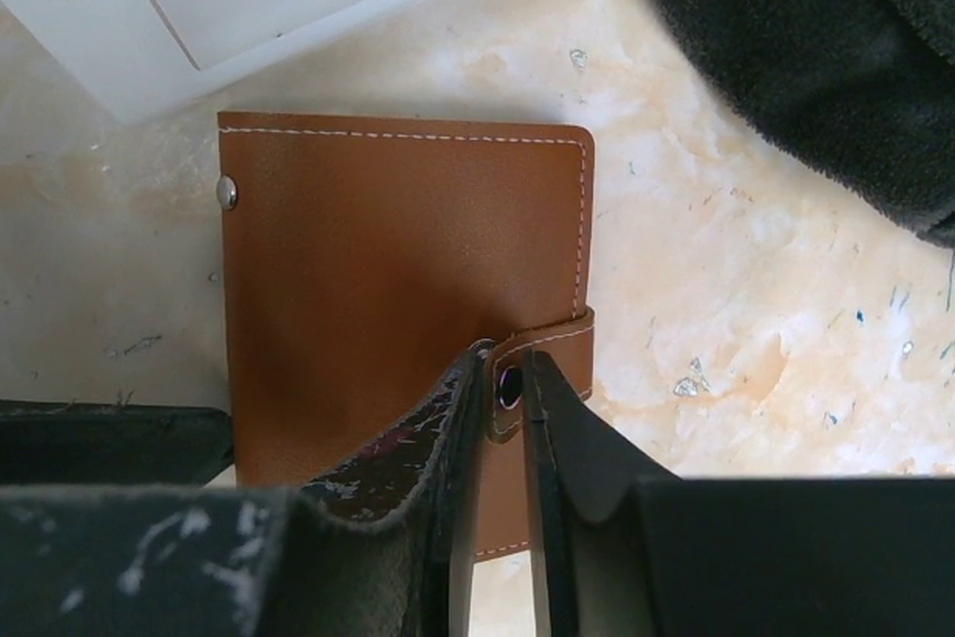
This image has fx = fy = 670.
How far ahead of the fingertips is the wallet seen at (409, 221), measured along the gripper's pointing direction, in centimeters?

1.9

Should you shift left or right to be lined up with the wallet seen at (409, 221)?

left

